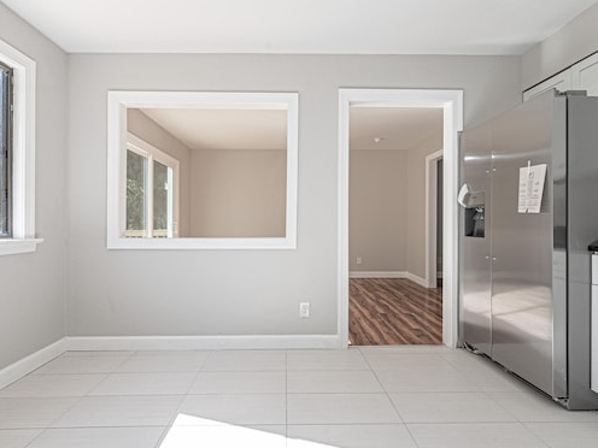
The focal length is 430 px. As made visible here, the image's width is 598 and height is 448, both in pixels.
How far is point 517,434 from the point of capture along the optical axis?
2116mm

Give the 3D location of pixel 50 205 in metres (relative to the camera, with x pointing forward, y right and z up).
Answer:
(3.19, -1.88, 0.14)

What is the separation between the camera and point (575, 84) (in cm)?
288

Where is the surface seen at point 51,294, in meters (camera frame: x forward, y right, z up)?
(3.19, -1.87, -0.53)

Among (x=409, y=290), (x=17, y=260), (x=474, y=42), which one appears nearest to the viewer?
(x=17, y=260)

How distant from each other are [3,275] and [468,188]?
10.8 ft

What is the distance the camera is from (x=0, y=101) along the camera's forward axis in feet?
9.05

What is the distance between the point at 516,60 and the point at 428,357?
2.53 m

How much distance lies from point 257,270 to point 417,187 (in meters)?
4.84

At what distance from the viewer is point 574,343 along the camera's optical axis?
91.7 inches

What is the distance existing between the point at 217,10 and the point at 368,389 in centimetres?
260

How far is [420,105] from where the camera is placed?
359cm

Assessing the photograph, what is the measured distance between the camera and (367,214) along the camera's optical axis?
8.11m

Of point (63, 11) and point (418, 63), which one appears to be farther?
point (418, 63)

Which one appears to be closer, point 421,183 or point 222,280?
point 222,280

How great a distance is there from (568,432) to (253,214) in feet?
22.8

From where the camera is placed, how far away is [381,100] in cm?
350

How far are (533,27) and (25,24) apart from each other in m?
3.53

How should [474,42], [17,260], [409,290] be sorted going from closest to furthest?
[17,260] < [474,42] < [409,290]

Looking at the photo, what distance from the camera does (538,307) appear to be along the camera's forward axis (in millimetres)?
2457

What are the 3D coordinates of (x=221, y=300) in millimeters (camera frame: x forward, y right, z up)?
(3476, -636, -625)

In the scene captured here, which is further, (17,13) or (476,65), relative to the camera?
(476,65)

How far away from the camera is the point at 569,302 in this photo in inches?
91.8
